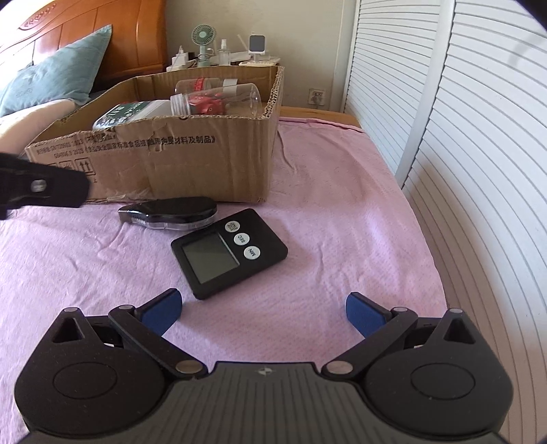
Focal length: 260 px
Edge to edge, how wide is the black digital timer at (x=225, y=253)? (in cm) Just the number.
7
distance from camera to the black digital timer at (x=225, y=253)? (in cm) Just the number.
17
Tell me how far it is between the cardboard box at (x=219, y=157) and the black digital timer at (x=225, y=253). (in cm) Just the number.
7
